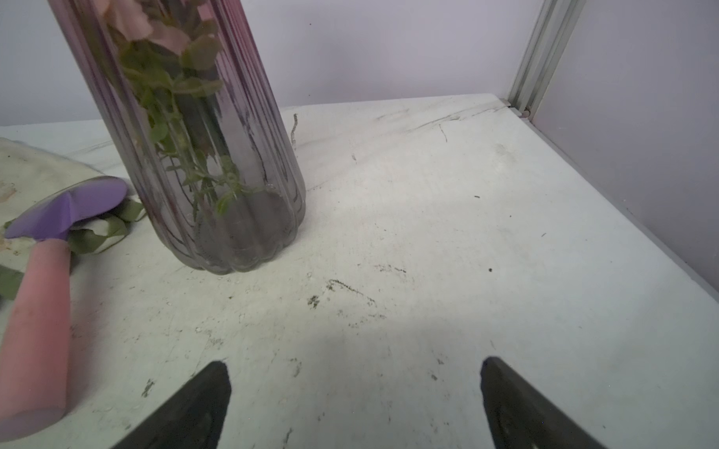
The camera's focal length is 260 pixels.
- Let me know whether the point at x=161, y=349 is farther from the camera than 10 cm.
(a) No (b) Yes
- (b) Yes
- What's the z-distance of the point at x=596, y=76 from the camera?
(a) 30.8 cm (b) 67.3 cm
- (a) 30.8 cm
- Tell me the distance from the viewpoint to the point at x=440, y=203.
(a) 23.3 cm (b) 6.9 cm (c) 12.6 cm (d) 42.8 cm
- (a) 23.3 cm
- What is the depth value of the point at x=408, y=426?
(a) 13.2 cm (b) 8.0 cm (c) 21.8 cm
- (a) 13.2 cm
